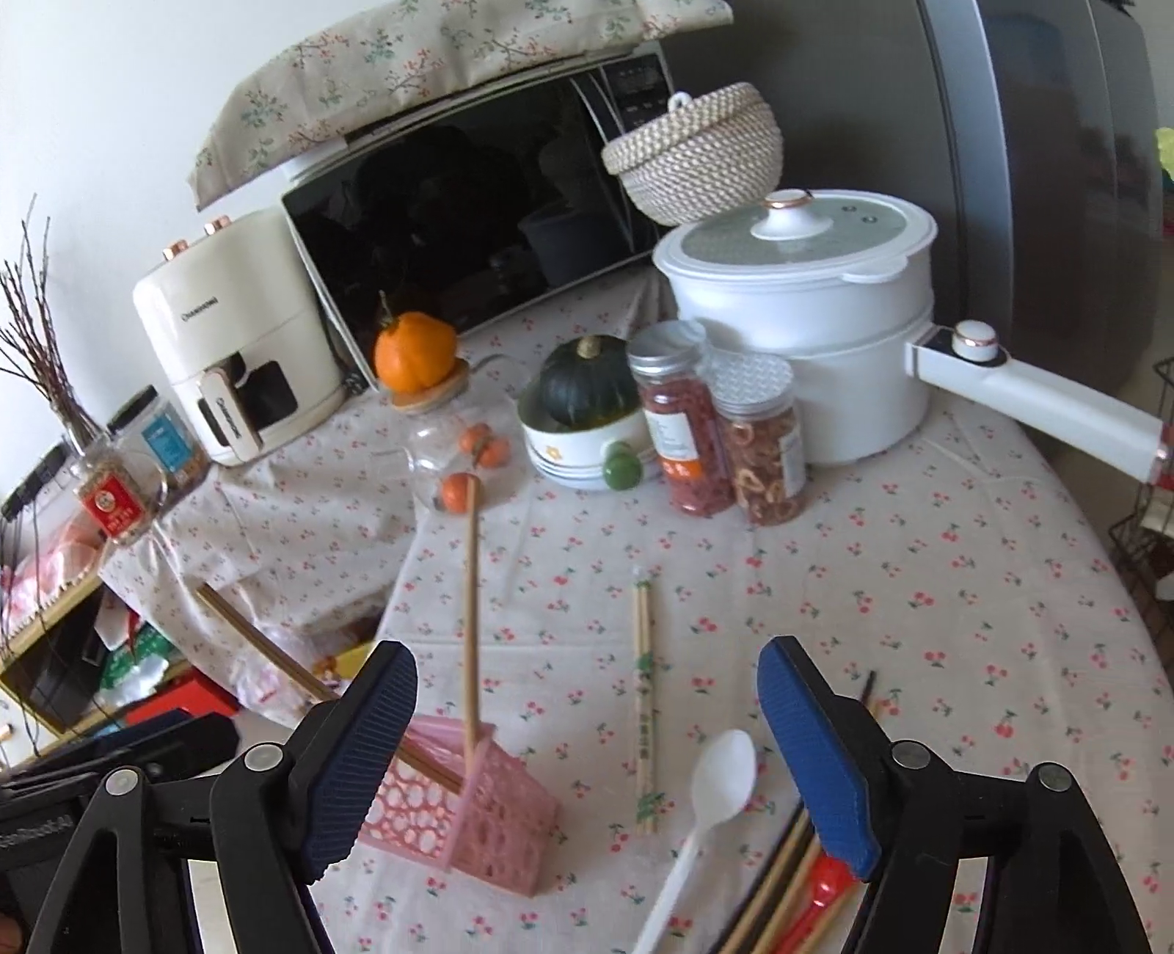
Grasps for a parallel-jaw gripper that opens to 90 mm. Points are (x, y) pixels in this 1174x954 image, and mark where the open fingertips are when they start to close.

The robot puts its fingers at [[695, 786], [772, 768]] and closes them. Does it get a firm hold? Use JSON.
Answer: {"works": true}

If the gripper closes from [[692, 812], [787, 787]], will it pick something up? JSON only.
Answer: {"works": false, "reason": "slips"}

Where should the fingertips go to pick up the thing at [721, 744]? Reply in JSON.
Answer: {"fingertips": [[696, 792], [777, 759]]}

